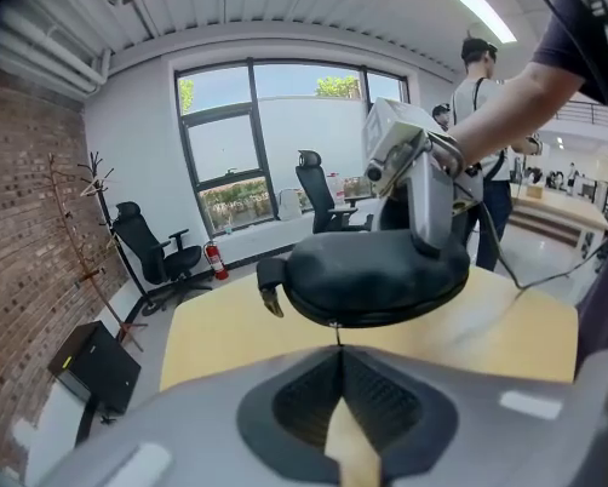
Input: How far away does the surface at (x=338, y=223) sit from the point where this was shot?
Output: roughly 151.1 cm
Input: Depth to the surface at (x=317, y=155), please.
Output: roughly 166.6 cm
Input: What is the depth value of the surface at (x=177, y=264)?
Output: roughly 162.4 cm
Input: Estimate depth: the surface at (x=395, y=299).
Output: roughly 9.2 cm
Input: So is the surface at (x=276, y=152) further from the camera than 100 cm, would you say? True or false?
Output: true
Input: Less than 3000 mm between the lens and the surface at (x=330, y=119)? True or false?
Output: true
